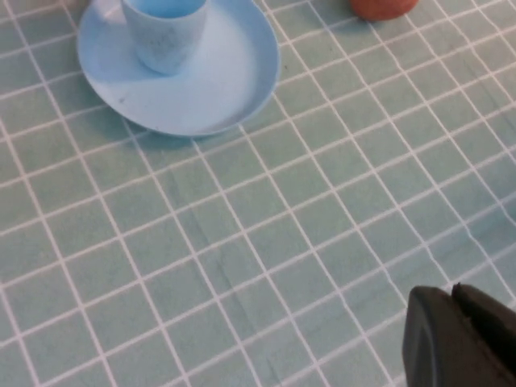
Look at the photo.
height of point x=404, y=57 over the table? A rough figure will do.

0 millimeters.

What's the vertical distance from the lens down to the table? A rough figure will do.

400 millimeters.

